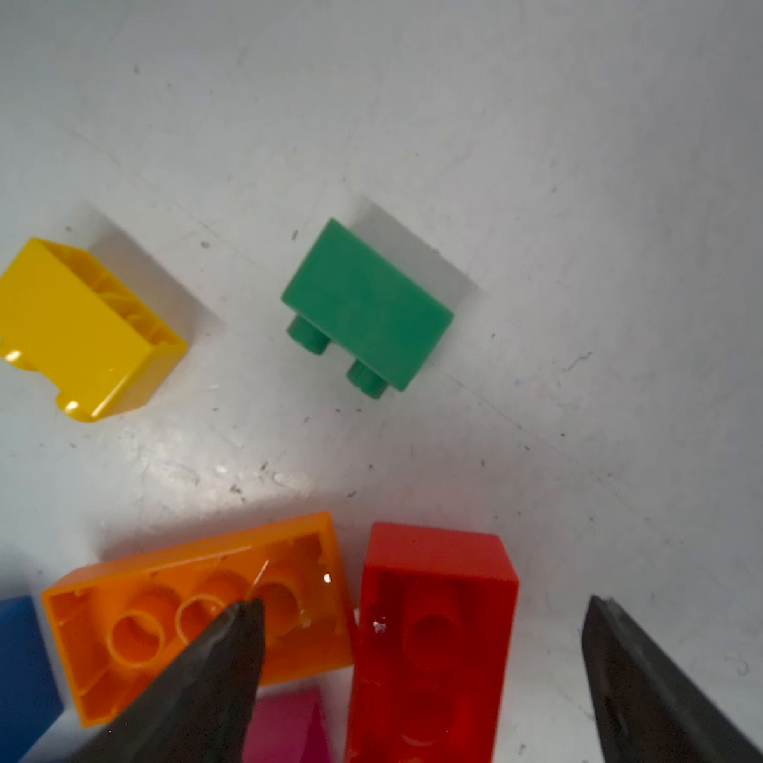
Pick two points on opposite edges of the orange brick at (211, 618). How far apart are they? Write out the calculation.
Physical span ≈ 6.4 cm
Endpoints: (59, 654), (346, 587)
Apparent span = √((346 − 59)² + (654 − 587)²) = 295 px
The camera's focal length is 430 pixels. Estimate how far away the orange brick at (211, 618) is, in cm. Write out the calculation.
Depth = focal length × physical span / apparent span = 430 × 6.4 / 295 = 9.3 cm
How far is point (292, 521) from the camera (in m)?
0.106
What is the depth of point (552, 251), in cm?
10.4
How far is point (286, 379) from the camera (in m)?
0.104
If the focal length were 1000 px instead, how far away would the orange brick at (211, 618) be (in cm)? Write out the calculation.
Depth = focal length × physical span / apparent span = 1000 × 6.4 / 295 = 21.7 cm
